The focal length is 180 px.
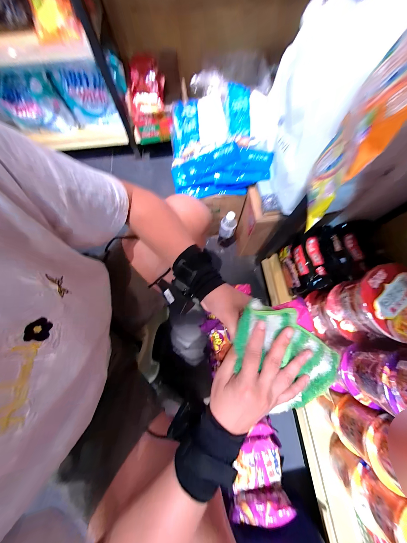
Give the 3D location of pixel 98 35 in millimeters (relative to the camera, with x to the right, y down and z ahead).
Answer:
(-386, -866, 643)

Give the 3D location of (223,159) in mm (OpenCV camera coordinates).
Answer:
(61, -334, 524)

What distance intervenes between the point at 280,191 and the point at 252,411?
0.507m

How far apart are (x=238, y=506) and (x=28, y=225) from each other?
83.1 cm

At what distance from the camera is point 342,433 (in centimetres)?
46.3

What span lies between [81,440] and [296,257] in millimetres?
677

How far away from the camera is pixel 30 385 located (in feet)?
0.626

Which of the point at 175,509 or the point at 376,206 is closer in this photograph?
the point at 175,509

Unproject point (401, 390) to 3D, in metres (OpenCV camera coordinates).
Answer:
(0.313, 0.189, 0.277)

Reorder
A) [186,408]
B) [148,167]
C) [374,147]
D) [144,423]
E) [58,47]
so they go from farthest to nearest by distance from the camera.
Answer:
[148,167] → [58,47] → [144,423] → [186,408] → [374,147]

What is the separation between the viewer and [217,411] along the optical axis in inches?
8.74

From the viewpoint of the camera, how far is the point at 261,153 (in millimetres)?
509

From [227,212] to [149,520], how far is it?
69.7 centimetres

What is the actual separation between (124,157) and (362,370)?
1347mm

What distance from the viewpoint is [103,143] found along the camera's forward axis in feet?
3.187

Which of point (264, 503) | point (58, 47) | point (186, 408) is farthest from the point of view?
point (58, 47)

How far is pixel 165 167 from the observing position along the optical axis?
1.049 m

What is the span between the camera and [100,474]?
281mm

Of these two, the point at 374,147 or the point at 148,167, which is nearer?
the point at 374,147

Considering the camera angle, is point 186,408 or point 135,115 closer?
point 186,408

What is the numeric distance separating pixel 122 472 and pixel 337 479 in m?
0.675

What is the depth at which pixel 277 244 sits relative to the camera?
0.664m

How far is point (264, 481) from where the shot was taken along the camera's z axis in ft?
1.776
